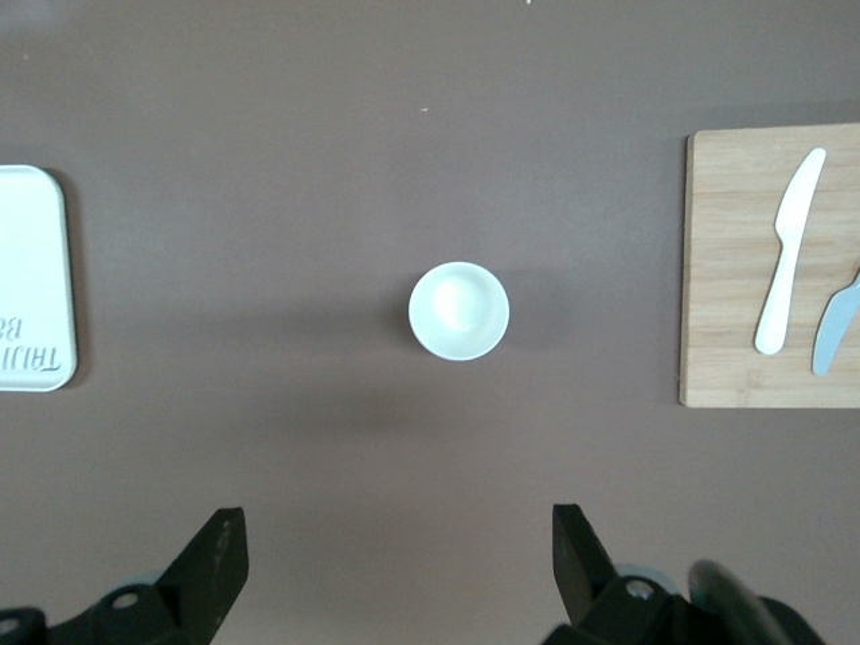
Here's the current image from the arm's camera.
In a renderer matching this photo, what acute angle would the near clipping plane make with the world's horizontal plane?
8°

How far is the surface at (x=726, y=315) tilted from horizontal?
1°

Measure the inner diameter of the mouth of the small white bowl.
6.9 cm

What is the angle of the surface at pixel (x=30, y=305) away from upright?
90°

